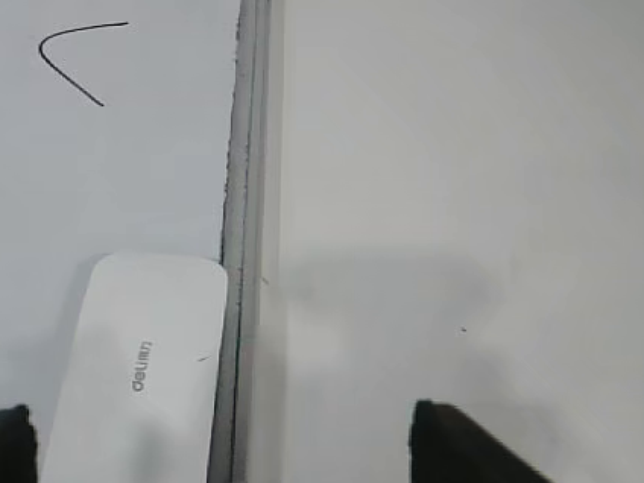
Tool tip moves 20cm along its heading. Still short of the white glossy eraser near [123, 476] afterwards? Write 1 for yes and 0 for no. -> 0
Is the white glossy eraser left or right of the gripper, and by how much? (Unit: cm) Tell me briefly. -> Something like 3.3cm to the left.
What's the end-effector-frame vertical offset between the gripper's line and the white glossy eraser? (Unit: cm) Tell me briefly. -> Offset is 10.1cm down.
